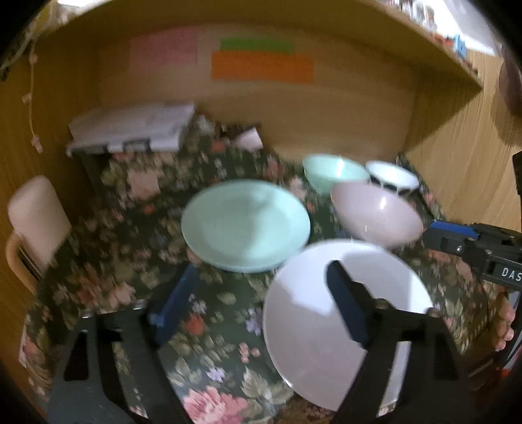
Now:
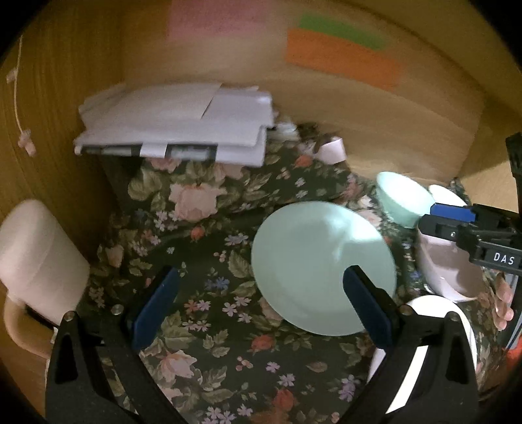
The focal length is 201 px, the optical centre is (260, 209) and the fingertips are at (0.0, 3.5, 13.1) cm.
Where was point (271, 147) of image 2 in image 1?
[192, 139]
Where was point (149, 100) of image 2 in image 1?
[116, 117]
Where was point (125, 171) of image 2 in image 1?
[98, 167]
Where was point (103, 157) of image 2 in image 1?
[85, 157]
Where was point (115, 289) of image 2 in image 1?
[88, 247]
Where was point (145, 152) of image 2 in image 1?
[110, 148]
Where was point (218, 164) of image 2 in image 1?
[155, 153]
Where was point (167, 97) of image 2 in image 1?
[127, 113]
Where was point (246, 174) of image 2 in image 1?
[176, 160]
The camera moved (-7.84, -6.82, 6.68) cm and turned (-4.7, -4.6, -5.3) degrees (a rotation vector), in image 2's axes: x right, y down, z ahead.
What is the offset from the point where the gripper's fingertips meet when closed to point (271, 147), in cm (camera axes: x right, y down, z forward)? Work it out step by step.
Match in image 1: (192, 139)
Lens distortion: too large to triangulate
Estimated depth: about 19.6 cm
Right of the camera: about 1.1 cm
Down from the camera: about -6.3 cm
Offset = (right, down, depth) - fingertips = (1.1, -6.3, 19.6) - (0.0, 3.5, 13.1) = (1.1, -9.8, 6.5) cm
Between the fingers? no
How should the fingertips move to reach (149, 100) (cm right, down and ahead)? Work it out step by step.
Match in image 1: (116, 117)
Lens distortion: too large to triangulate
Estimated depth: about 18.4 cm
Right of the camera: about -13.1 cm
Down from the camera: about -12.8 cm
Offset = (right, down, depth) - fingertips = (-13.1, -12.8, 18.4) - (0.0, 3.5, 13.1) = (-13.1, -16.3, 5.3) cm
Between the fingers? no
